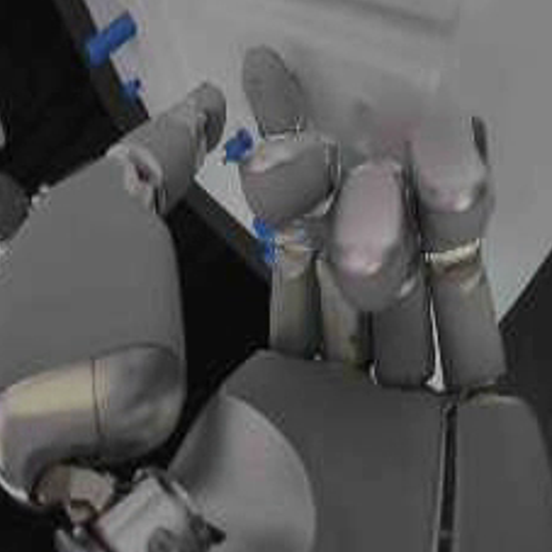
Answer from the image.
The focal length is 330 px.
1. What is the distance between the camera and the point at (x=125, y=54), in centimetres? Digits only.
24.4
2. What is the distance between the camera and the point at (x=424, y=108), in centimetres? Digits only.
9.1
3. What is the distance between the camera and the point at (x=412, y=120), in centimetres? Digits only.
9.7
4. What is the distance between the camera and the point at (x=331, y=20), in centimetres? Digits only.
10.0
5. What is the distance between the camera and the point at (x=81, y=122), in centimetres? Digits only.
115.6
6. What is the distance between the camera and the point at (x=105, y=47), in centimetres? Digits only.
17.9
